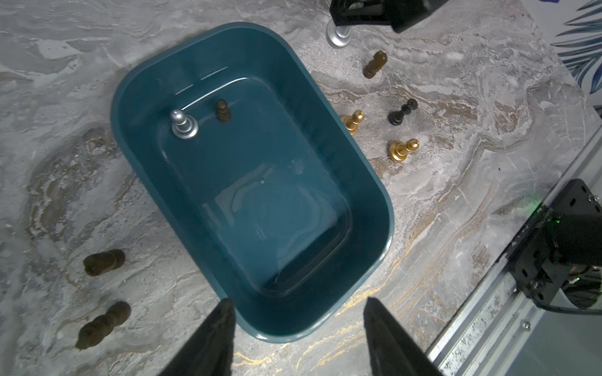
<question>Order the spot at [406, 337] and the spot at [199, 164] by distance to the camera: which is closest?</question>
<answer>The spot at [406, 337]</answer>
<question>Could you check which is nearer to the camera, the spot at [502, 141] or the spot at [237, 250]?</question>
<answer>The spot at [237, 250]</answer>
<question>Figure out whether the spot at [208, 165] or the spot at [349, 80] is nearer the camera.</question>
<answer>The spot at [208, 165]</answer>
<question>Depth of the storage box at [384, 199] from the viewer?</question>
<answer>~214 mm</answer>
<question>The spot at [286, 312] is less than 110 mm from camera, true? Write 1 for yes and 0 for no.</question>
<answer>0</answer>
